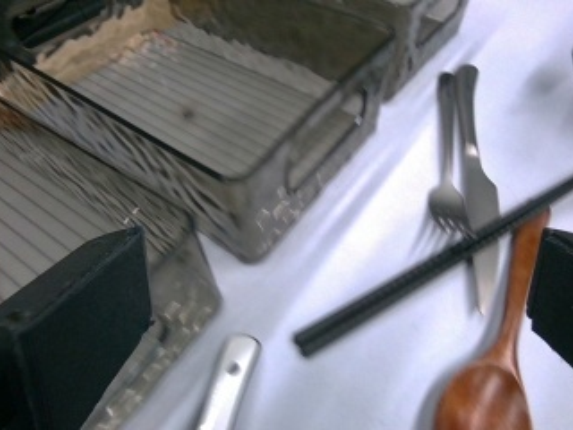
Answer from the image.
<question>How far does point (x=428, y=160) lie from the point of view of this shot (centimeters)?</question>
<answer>I'd estimate 27.4 centimeters.</answer>
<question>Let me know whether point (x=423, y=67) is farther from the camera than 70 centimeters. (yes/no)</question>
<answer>No.</answer>
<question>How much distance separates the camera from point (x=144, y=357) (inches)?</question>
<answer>Close to 6.6 inches.</answer>
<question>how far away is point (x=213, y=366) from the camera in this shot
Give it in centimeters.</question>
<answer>Depth: 19.8 centimeters.</answer>
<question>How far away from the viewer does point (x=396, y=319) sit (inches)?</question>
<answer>Estimated at 8.2 inches.</answer>
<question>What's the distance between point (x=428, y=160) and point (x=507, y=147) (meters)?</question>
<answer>Approximately 0.063 meters.</answer>
